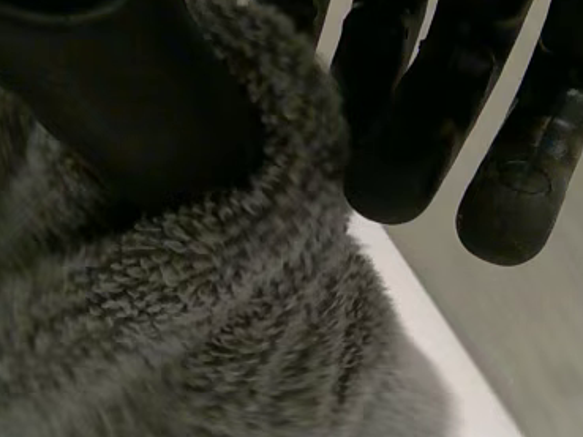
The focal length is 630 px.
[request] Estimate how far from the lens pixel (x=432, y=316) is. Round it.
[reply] Roughly 67 cm from the viewpoint.
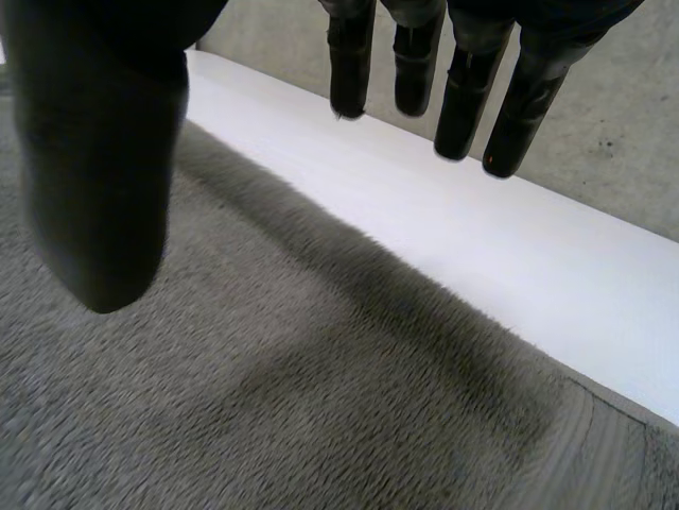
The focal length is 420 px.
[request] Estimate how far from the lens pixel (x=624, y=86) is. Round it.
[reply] Roughly 49 cm from the viewpoint.
